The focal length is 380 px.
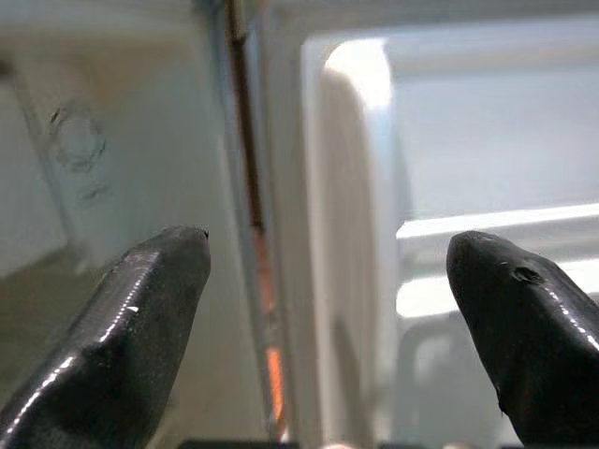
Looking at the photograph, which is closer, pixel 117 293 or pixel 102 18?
pixel 117 293

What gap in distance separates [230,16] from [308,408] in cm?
29.8

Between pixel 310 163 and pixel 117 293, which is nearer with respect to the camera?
pixel 117 293

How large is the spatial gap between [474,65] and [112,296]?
0.217 meters

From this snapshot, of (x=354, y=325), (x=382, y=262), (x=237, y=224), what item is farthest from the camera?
(x=237, y=224)

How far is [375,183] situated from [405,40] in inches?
3.54

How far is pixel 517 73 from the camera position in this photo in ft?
0.699

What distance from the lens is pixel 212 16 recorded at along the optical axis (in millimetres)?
209

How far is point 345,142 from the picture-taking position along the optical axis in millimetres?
181

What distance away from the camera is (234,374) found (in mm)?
337

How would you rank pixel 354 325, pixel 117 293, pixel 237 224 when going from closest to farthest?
pixel 117 293
pixel 354 325
pixel 237 224

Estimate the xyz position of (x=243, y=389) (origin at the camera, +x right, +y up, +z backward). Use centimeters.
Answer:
(-5.6, -15.1, -34.4)

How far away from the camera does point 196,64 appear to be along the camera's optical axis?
22.3cm

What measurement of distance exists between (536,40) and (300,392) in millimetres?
298

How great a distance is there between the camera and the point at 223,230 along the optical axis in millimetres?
272

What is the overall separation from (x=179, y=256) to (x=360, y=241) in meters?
0.119

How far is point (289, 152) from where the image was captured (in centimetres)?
22.7

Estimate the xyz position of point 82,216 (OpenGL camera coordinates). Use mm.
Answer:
(-146, 5, -246)

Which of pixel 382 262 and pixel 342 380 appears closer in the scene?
pixel 382 262

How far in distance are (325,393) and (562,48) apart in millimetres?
275

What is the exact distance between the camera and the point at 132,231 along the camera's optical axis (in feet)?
0.926

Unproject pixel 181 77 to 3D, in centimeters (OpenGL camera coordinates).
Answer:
(-7.5, 8.9, -22.7)

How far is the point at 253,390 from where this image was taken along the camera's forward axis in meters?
0.343
